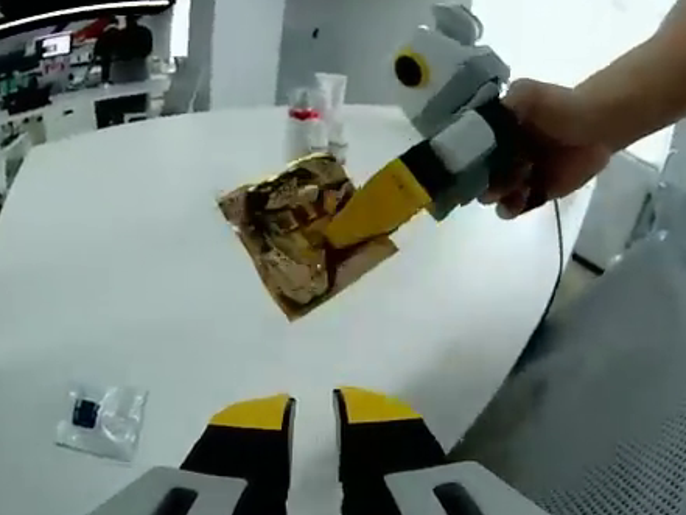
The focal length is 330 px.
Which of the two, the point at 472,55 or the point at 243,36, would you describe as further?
the point at 243,36

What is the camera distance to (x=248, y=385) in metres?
0.220

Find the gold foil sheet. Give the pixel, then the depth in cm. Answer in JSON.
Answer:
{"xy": [304, 232], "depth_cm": 14.2}

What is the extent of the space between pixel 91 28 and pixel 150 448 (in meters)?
6.150

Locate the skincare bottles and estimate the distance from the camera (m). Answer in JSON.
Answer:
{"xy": [318, 117], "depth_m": 0.448}

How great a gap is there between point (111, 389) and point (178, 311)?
0.322 ft

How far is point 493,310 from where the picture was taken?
0.327 m

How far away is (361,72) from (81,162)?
296.0 centimetres

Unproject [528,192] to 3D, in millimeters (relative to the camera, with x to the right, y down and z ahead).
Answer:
(129, -43, 200)

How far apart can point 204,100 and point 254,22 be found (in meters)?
0.874

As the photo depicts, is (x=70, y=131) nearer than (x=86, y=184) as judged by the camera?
No

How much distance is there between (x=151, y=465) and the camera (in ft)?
0.492

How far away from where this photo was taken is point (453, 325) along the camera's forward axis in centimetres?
30.1

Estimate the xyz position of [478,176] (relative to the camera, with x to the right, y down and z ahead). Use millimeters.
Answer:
(74, -43, 166)

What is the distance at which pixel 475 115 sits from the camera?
5.65 inches

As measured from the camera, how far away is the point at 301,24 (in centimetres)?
313.1

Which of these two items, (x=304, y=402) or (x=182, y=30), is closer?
(x=304, y=402)

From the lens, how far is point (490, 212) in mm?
559

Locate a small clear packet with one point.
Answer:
(103,419)

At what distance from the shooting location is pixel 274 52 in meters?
2.659

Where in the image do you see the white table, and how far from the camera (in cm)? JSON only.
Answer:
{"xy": [125, 271], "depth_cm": 29.4}
